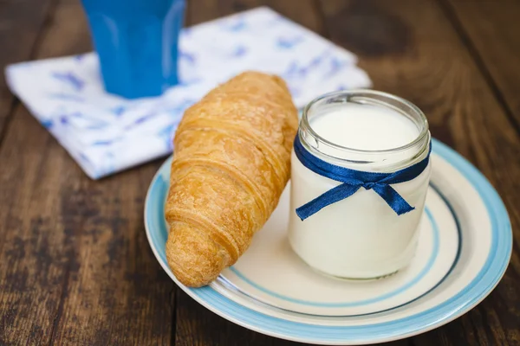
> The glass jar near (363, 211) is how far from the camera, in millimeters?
Roughly 444 millimeters from the viewpoint.
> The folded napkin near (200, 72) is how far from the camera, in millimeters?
Roughly 694 millimeters from the viewpoint.
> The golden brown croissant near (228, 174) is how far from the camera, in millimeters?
Roughly 458 millimeters from the viewpoint.
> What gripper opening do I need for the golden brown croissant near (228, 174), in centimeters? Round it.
Around 6 centimeters across.
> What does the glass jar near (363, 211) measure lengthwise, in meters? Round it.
Looks like 0.09 meters.
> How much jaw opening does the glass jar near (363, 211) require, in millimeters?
About 66 millimeters, judging by the image.
